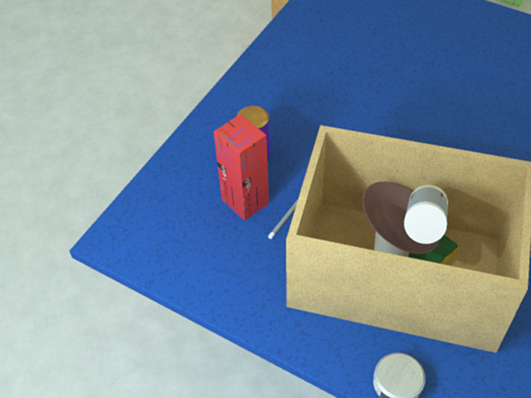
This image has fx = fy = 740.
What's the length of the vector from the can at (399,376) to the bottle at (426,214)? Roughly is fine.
approximately 1 ft
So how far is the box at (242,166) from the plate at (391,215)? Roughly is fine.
approximately 1 ft
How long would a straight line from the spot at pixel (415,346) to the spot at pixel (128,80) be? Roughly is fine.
approximately 5 ft
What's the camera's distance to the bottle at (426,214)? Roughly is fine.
approximately 4 ft
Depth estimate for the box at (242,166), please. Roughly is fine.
approximately 4 ft
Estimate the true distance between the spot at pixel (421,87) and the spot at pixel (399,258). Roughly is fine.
approximately 2 ft
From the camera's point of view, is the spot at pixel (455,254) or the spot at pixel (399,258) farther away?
the spot at pixel (455,254)
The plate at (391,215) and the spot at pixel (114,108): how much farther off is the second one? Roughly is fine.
approximately 4 ft
